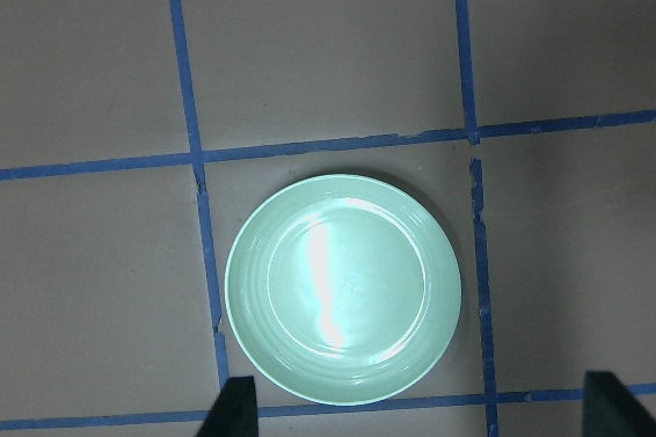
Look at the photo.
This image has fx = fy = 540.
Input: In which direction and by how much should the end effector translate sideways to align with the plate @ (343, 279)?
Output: left: 40mm
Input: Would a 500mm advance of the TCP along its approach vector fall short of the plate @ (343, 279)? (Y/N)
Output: N
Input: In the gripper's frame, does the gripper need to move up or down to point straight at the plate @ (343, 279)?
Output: down
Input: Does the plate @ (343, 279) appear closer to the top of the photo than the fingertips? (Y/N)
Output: Y
